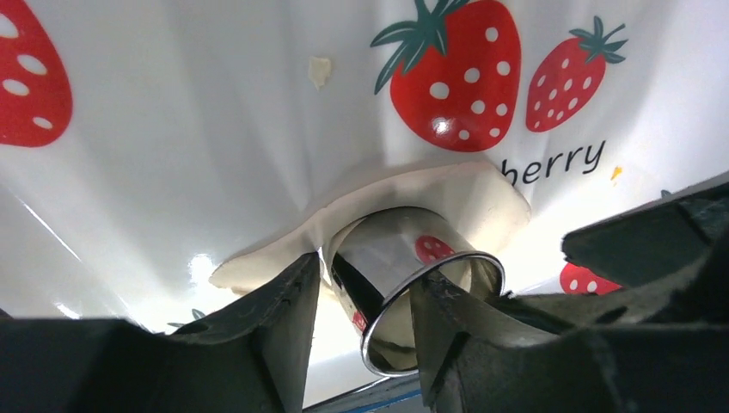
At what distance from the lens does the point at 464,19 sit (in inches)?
4.33

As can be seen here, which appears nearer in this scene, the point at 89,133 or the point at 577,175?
the point at 89,133

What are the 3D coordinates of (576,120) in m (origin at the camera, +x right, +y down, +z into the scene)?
(0.084, -0.036, 0.147)

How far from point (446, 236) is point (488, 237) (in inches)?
1.54

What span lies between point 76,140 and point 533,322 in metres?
0.135

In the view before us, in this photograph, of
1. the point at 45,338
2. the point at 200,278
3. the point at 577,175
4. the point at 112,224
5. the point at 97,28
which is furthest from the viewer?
the point at 577,175

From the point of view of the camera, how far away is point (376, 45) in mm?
107

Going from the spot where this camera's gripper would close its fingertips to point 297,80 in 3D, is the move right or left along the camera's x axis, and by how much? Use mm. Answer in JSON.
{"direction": "left", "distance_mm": 18}

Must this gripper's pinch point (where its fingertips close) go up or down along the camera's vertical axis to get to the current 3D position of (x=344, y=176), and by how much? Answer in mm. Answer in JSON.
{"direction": "up", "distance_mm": 31}

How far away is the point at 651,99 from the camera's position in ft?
0.499

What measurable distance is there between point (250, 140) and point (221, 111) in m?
0.012

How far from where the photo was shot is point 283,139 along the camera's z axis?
0.116 meters

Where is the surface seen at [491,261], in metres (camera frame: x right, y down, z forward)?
(0.046, 0.019, 0.136)

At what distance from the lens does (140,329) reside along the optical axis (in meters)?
0.037

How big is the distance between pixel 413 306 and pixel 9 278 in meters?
0.128

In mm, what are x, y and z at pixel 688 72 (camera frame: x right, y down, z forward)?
(131, -56, 149)

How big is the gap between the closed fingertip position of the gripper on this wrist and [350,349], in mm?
76

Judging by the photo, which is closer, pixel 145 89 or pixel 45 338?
pixel 45 338

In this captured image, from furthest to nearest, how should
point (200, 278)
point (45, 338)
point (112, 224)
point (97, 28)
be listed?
point (200, 278), point (112, 224), point (97, 28), point (45, 338)

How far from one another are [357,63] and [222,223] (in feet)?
0.229

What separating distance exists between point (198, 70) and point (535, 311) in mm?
115

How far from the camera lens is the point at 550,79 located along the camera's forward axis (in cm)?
13.2

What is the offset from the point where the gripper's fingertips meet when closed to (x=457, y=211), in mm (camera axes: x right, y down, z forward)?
(40, -18, 3)

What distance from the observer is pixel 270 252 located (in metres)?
0.139

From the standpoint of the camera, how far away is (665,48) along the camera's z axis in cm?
13.9

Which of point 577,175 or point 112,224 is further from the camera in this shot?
point 577,175

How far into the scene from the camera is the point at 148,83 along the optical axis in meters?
0.096
